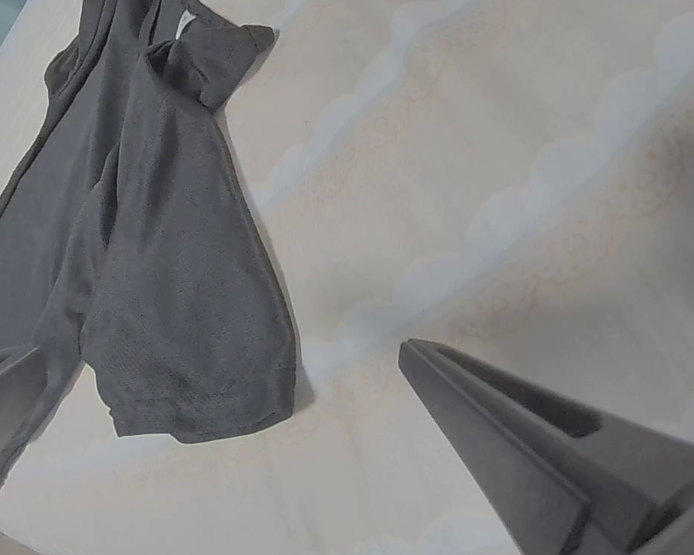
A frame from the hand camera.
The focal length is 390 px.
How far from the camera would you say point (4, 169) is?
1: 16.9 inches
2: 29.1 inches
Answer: 1
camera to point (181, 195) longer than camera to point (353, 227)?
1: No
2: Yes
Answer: 2
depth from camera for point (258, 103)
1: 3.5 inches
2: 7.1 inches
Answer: 2
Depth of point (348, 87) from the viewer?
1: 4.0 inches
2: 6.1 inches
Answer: 2
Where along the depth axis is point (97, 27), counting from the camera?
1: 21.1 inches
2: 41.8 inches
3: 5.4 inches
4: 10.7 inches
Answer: 4
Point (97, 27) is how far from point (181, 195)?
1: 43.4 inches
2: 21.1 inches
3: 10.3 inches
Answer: 3
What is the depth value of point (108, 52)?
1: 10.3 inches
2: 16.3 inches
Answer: 1
